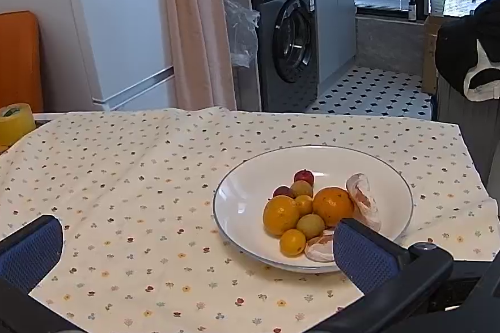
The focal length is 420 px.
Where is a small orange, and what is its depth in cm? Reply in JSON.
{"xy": [279, 216], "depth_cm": 40.4}
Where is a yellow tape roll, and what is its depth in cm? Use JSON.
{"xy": [12, 121], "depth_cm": 70.5}
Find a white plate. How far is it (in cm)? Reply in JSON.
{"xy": [245, 190], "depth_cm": 47.0}
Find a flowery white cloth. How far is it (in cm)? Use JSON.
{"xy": [128, 183], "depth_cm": 54.6}
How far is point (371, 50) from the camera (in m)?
2.774
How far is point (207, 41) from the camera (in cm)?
150.4
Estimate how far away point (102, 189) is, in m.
0.547
